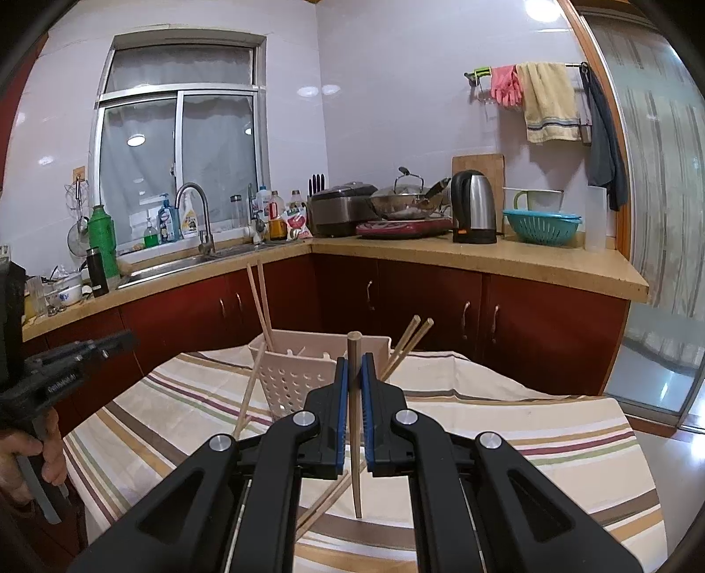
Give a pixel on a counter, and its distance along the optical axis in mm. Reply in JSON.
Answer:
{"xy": [485, 256], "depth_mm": 585}

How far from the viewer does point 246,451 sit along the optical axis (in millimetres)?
66

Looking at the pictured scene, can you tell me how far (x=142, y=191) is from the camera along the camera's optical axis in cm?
114.4

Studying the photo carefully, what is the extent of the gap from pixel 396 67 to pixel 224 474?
5.619 ft

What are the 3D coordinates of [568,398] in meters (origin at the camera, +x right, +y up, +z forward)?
(0.381, -0.193, 0.332)

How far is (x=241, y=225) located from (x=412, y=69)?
1.32 meters

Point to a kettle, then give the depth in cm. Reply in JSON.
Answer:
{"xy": [474, 207], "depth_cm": 72.8}

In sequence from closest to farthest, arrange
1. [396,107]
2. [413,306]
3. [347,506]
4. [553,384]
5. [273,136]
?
[347,506] → [553,384] → [413,306] → [396,107] → [273,136]

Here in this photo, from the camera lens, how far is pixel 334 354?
0.37m

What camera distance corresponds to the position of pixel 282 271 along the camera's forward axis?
1.04 meters

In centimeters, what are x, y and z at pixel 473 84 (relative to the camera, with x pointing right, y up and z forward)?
(54.7, 93.2, 88.5)

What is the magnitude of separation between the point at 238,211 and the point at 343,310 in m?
0.94

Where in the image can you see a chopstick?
[247,393]

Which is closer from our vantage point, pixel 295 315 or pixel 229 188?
pixel 295 315

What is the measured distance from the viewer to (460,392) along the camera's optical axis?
0.43 meters

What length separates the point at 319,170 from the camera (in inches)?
68.51

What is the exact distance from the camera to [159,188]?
120.4cm

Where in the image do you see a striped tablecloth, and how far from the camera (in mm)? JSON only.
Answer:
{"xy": [507, 424], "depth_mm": 322}

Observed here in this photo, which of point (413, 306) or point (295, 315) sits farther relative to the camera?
point (295, 315)

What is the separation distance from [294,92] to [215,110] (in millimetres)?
550

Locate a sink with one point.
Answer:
[194,260]

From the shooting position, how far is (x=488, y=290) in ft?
1.97

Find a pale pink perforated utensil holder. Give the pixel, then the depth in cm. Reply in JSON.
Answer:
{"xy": [304, 371], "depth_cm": 31.6}
